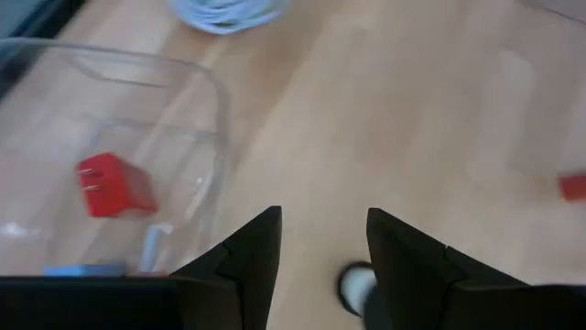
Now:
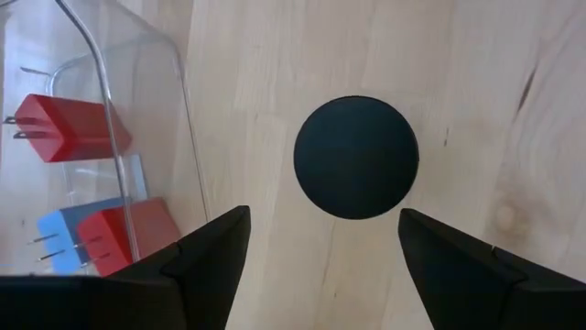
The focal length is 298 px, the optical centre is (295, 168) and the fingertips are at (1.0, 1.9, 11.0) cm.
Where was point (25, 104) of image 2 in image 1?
[98, 159]
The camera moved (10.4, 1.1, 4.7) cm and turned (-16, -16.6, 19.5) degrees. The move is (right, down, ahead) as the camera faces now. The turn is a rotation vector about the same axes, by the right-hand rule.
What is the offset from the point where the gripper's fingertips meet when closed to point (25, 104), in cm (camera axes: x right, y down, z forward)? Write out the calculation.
In image 1: (98, 159)
Lens distortion: small
With the camera's turn undone = (98, 159) rotated by (16, 16.6, -19.5) degrees = (195, 127)
Shift in x = 195 - 25 = 170 px
Pixels from centre = 195 - 295 = -100 px
Depth = (focal length * move right - pixels from centre * move ahead) / shift = (298 * 10.4 - (-100) * 4.7) / 170 = (3099.2 - (-470)) / 170 = 3569.2 / 170 = 21.0 cm
Right of the camera ≈ -19.4 cm
Down from the camera ≈ -4.6 cm
From the fingertips = (right, down, depth) - fingertips = (-19.4, -4.6, 21.0) - (1.0, 1.9, 11.0) = (-20.4, -6.5, 10.0) cm
Between the fingers? no
